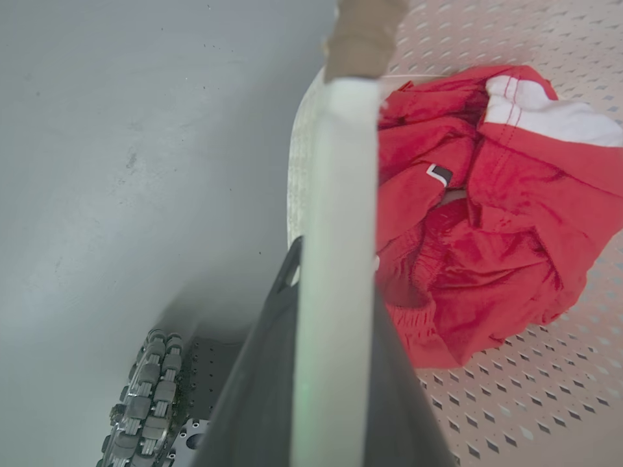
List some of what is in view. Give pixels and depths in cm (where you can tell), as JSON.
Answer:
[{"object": "flat white plastic side handle", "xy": [337, 194]}, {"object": "bright red fabric garment", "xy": [489, 213], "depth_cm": 18.8}]

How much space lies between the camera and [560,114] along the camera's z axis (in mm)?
175

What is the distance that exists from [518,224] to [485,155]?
0.158 feet

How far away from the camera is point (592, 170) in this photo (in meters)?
0.180

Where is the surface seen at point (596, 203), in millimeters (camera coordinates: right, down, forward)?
(181, -19, 186)

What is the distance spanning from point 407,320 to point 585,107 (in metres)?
0.173

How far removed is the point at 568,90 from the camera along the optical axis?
0.210m

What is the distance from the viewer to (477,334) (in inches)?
8.12

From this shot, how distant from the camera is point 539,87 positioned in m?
0.182

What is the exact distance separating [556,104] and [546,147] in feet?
0.090

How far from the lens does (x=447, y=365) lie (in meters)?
0.223

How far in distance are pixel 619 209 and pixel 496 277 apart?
9.1cm

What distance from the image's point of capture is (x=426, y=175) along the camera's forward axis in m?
0.199

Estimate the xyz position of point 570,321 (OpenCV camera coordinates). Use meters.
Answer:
(0.219, 0.075, 0.252)

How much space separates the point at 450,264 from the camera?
0.210m
